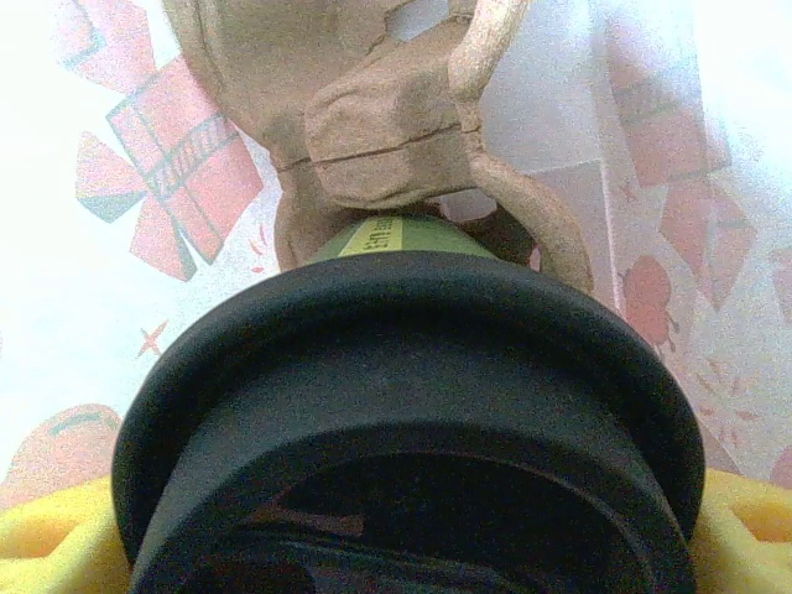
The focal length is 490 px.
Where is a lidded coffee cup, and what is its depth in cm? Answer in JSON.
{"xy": [408, 347], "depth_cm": 5.4}
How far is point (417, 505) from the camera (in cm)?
6.3
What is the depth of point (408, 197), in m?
0.132
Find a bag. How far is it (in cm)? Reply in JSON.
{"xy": [386, 130], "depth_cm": 12.4}
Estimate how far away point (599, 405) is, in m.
0.059
